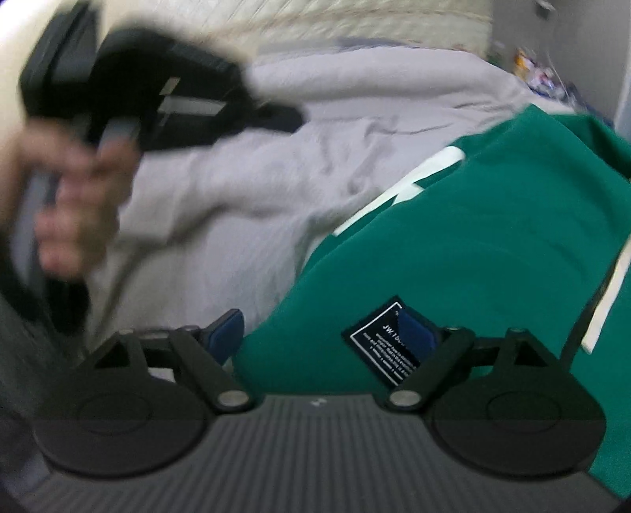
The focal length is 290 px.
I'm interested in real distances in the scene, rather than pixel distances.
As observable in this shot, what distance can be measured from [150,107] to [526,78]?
133.9 cm

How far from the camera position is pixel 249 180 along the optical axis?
0.312 meters

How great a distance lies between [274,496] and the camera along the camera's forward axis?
3.4 cm

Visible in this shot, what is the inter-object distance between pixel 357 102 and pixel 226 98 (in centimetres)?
36.3

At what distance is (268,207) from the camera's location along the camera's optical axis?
0.285 metres

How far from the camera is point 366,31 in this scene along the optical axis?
27.24 inches

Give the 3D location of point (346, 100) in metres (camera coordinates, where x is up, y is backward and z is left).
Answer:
(0.251, -0.450, -0.046)

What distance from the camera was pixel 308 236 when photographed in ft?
0.838

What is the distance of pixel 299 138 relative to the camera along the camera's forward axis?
0.368 m

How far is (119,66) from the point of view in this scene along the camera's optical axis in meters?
0.109

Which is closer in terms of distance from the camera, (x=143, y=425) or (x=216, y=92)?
(x=143, y=425)

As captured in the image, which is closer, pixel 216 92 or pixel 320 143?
pixel 216 92

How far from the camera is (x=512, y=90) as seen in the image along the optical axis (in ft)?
1.419

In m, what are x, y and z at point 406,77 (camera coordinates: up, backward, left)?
(0.311, -0.446, -0.157)

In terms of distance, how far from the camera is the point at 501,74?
462 millimetres

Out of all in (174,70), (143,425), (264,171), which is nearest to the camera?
(143,425)

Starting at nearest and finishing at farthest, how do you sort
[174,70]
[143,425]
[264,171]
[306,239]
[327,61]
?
[143,425]
[174,70]
[306,239]
[264,171]
[327,61]

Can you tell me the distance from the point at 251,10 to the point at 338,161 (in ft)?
2.124

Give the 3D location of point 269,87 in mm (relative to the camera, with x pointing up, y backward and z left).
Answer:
(265, -420, 83)

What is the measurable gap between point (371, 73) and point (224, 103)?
0.391 meters

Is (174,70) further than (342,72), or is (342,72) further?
(342,72)

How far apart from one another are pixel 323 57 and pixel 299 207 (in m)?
0.309

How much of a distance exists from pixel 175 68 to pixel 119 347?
0.460 feet
